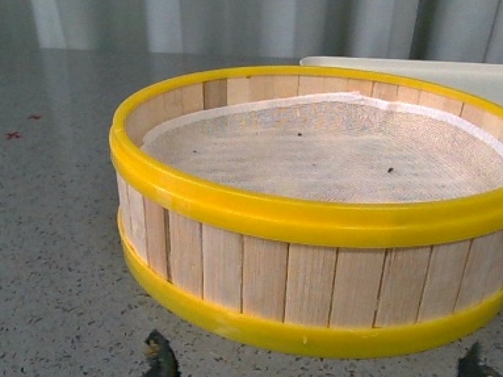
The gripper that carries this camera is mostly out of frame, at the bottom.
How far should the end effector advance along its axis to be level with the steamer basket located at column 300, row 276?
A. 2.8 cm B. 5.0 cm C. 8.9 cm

C

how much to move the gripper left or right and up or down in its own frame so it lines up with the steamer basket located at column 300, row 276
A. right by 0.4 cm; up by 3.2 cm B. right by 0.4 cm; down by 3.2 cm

B

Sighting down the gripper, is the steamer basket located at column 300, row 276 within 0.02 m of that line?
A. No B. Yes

A

